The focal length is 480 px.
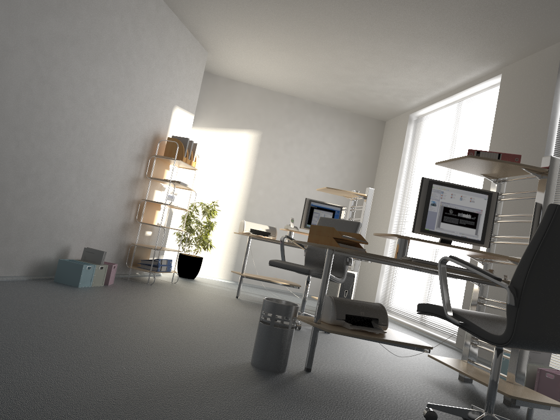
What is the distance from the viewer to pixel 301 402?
2204 mm

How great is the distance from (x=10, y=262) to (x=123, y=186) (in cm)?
154

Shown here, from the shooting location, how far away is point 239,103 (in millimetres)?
7323

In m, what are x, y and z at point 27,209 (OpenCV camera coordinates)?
(-2.00, 0.00, 3.83)

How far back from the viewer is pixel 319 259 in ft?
15.2

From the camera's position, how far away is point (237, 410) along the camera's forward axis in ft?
6.34

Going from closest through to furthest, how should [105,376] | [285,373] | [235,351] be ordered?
[105,376] → [285,373] → [235,351]

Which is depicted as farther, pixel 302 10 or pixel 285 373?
pixel 302 10

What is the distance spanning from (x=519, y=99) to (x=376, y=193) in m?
3.09

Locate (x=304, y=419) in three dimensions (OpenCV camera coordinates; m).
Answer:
(0.10, 0.86, 1.98)

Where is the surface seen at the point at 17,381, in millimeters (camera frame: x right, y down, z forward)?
(-957, 627, 1769)

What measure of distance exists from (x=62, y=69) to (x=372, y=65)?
3445 mm

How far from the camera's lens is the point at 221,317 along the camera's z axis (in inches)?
158

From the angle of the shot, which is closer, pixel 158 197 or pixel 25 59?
pixel 25 59

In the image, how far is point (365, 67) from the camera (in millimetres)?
5865

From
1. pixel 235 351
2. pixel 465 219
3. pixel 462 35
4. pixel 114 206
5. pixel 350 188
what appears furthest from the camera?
pixel 350 188

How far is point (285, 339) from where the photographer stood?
265 centimetres

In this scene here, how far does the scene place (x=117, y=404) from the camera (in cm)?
174

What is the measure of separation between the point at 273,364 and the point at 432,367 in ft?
5.44

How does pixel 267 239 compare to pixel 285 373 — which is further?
pixel 267 239

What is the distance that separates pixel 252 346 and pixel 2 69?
2.57 meters

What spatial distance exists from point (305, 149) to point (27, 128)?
4509 millimetres

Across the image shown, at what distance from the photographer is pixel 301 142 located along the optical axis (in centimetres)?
753
